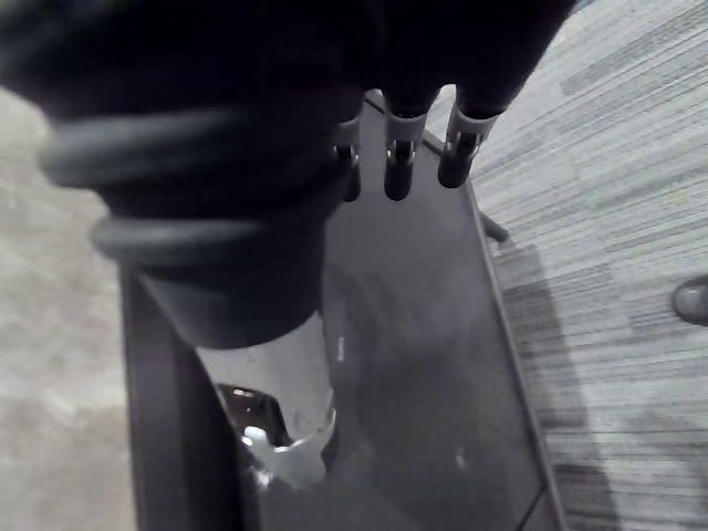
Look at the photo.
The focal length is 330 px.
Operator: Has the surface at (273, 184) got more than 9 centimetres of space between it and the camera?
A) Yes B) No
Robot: B
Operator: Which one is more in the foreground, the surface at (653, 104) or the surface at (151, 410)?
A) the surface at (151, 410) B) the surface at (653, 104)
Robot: A
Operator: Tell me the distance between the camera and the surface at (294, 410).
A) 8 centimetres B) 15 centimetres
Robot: A
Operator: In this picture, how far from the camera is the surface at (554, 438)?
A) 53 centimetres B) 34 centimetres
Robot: A
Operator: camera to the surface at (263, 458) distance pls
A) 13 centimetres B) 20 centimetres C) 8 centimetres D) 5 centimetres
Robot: C
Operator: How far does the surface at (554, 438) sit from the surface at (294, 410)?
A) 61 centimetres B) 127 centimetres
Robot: A
